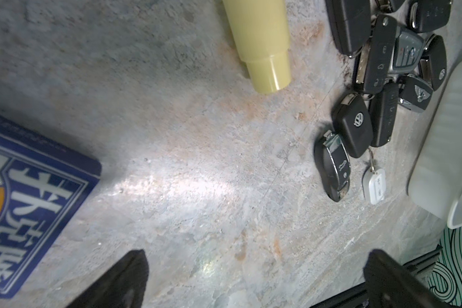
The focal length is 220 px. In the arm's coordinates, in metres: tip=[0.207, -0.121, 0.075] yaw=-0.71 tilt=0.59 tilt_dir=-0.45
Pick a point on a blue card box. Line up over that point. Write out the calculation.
Blue card box: pixel (7, 206)
Spot straight below the gripper: (198, 184)
Gap right in the image: about -0.079 m
Gap up in the image: about 0.028 m, after correcting for the viewing angle (in raw pixels, the point is below the landing spot)
Image right, in the arm's axes = (cos(yaw), sin(yaw)) = (cos(-0.71), sin(-0.71)) = (0.758, -0.652)
Image up, in the arm's axes = (-sin(yaw), cos(yaw)) = (0.652, 0.758)
Move = gap right * image right + gap up * image up = -0.079 * (0.758, -0.652) + 0.028 * (0.652, 0.758) = (-0.042, 0.073) m
Goal = tip + move = (0.207, -0.121) + (-0.042, 0.073) = (0.165, -0.048) m
Distance to move = sqrt((-0.042)^2 + 0.073^2) = 0.084 m
Lined up to begin with (within 0.02 m)? 0.084 >= 0.02, so no
